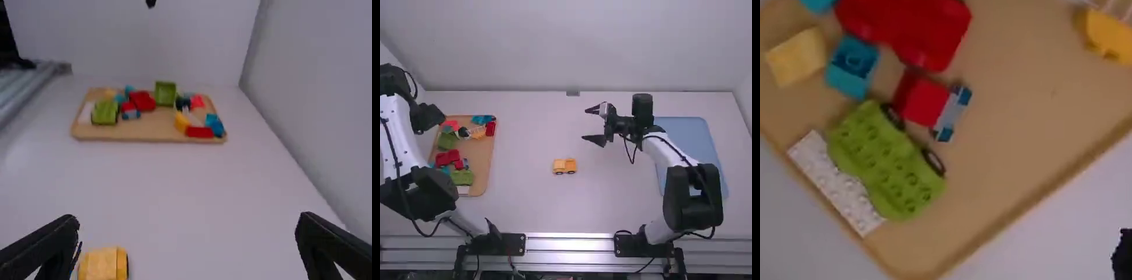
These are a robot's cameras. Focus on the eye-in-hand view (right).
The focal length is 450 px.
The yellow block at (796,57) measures 4.9cm across.
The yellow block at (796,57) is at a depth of 35.2cm.
